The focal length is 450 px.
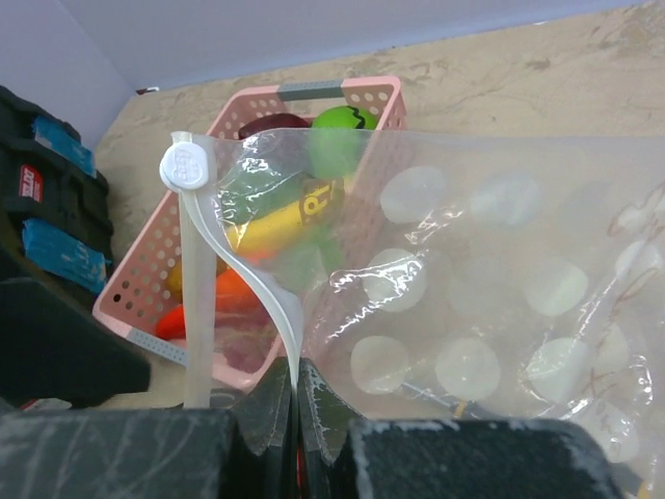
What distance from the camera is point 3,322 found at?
17.9 cm

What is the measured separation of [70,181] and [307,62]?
362mm

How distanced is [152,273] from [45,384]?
0.865ft

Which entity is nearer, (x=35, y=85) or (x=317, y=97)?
(x=317, y=97)

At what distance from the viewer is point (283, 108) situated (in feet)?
1.611

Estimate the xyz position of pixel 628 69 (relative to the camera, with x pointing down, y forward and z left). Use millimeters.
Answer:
(-161, 419, -262)

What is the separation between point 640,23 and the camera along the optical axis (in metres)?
0.443

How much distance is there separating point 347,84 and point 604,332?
297mm

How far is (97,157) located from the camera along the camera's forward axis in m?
0.753

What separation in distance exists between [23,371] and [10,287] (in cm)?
3.6

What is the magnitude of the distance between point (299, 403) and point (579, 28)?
0.517 m

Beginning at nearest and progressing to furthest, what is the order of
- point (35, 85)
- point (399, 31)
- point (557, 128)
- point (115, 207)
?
1. point (557, 128)
2. point (399, 31)
3. point (115, 207)
4. point (35, 85)

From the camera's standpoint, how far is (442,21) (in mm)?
552

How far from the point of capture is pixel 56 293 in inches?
7.28

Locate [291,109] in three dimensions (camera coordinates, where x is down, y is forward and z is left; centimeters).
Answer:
(-15.1, 48.7, 4.5)

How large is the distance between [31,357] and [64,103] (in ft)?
2.369

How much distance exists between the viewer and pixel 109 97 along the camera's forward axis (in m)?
0.820

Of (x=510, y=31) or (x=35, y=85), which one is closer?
(x=510, y=31)

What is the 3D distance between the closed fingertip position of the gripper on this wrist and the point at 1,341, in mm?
131

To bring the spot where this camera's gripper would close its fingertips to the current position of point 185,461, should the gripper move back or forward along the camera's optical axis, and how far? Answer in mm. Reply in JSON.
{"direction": "back", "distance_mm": 115}

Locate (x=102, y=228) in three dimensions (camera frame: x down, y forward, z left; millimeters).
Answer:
(-29, 579, 307)

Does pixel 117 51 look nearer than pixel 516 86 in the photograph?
No

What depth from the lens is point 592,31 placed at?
0.460m

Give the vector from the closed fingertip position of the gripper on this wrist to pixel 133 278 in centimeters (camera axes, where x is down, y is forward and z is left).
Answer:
(-1.0, 27.8, 18.0)

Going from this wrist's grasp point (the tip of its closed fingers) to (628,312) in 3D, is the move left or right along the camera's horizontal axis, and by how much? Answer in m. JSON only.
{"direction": "right", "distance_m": 0.179}

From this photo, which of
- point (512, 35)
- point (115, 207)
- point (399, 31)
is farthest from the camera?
point (115, 207)

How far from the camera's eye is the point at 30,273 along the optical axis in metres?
0.181
